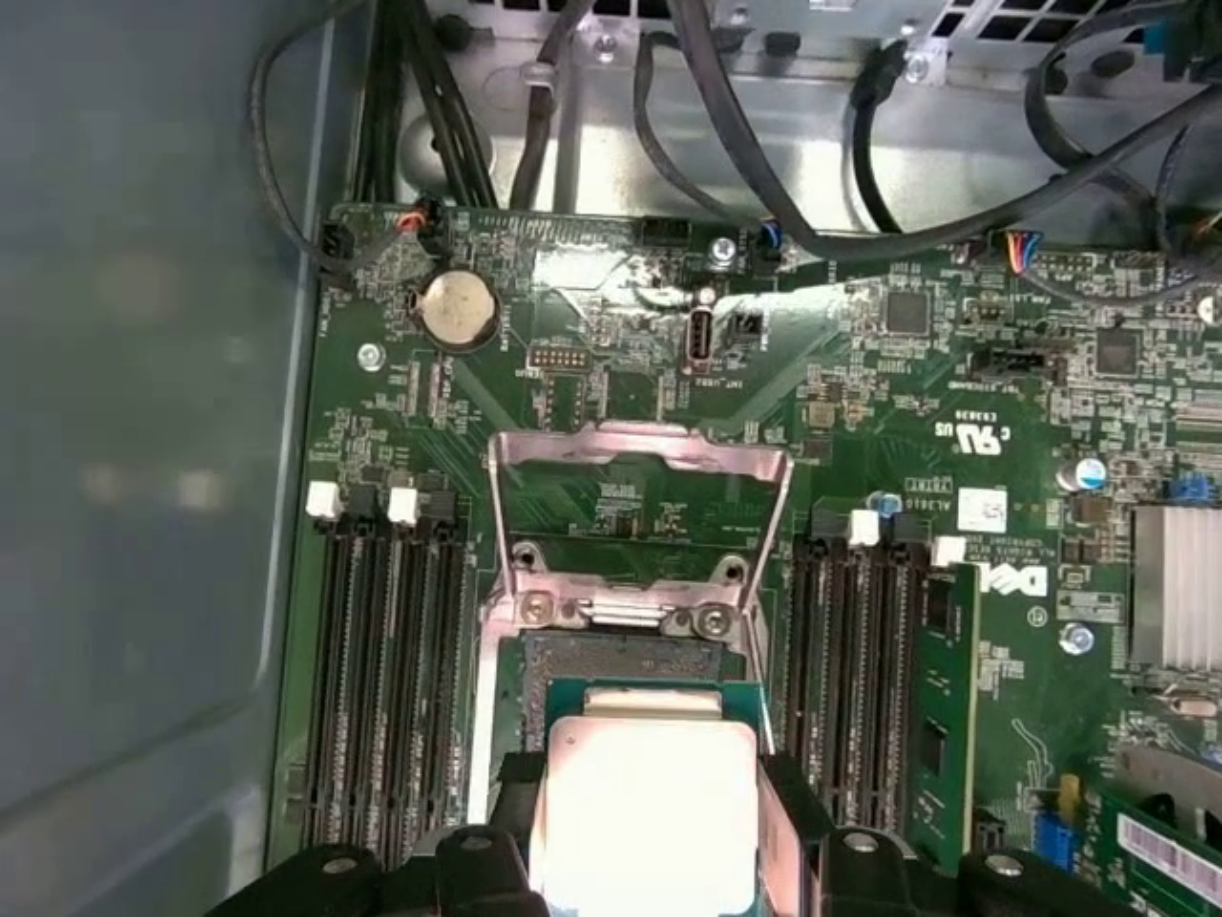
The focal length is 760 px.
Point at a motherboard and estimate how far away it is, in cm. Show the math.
Pixel: (923, 610)
Edges: (299, 533), (1173, 566)
Size in the image = √((1173 − 299)² + (566 − 533)²) = 875 px
Actual size ≈ 22.9 cm
Distance from the camera = focal length × actual size / size in the image = 760 × 22.9 / 875 = 19.9 cm
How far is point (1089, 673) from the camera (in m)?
0.200
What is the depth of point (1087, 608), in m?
0.201
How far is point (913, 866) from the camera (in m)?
0.107
